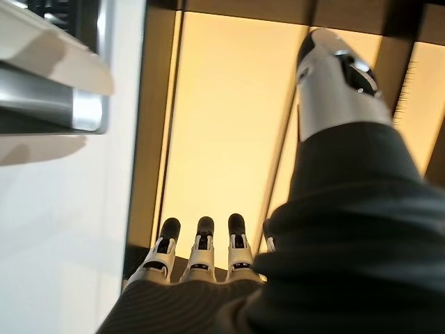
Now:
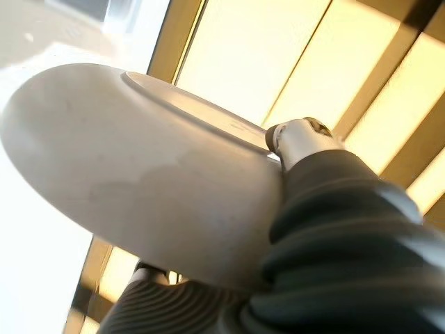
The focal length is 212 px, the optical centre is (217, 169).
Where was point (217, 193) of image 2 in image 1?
out of view
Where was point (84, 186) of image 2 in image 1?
out of view
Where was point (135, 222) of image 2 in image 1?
out of view
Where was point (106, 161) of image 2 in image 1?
out of view
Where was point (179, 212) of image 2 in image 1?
out of view
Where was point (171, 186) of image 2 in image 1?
out of view
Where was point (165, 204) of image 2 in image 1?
out of view
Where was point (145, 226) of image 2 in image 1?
out of view
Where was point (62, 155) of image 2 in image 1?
out of view
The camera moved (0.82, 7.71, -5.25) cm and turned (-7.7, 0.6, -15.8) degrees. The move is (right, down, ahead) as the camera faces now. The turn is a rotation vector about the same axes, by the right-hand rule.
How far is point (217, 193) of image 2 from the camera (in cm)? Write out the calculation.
In image 1: out of view, so can't triangulate
Estimated depth: about 7.2 cm
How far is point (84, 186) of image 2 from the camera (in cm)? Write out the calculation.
In image 1: out of view, so can't triangulate
Estimated depth: about 7.1 cm
